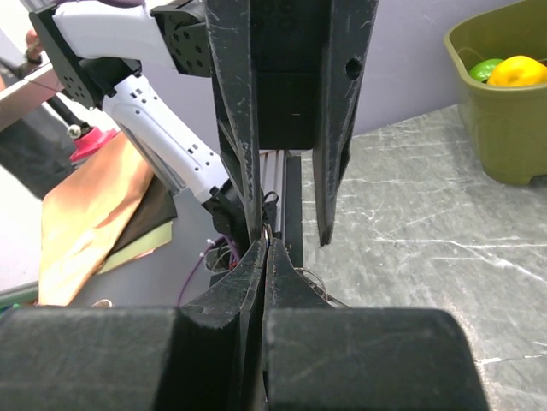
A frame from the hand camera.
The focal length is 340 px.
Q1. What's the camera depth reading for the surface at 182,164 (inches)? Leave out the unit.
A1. 19.0

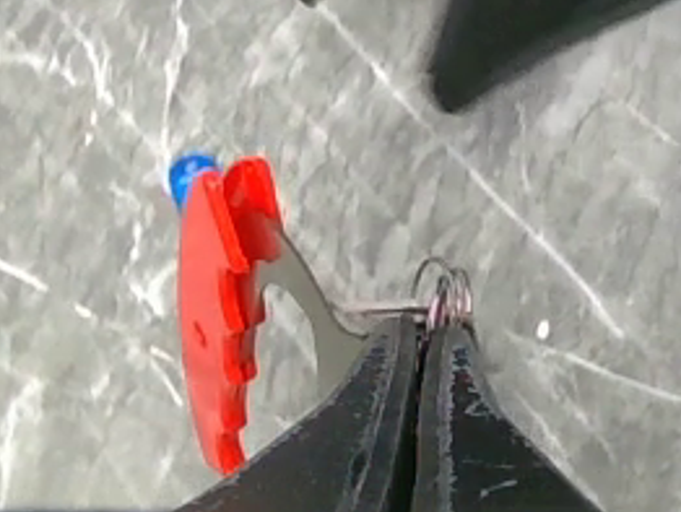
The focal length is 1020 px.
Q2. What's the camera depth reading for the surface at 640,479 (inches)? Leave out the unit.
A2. 15.3

